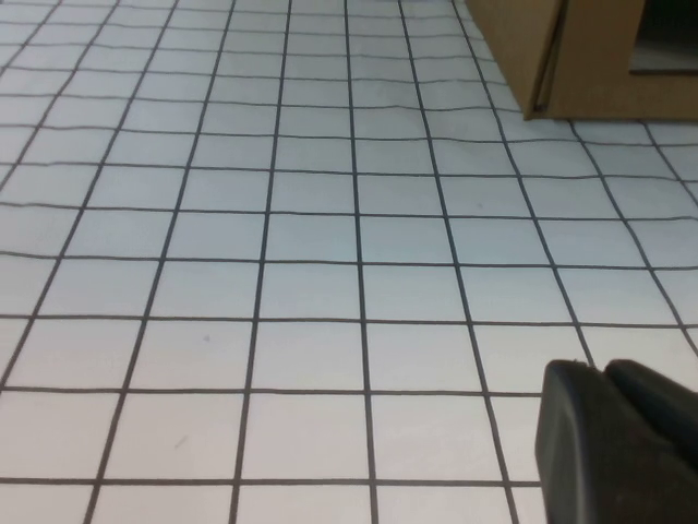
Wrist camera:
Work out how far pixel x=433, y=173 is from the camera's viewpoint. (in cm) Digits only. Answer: 38.7
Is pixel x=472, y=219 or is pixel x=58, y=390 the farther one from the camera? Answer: pixel x=472, y=219
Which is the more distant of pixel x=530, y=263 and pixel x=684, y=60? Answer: pixel x=684, y=60
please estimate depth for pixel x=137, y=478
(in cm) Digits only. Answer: 23.5
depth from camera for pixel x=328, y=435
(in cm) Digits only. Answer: 25.1
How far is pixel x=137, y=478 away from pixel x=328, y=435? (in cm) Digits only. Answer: 7.0
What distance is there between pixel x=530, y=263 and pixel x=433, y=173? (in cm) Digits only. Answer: 8.8
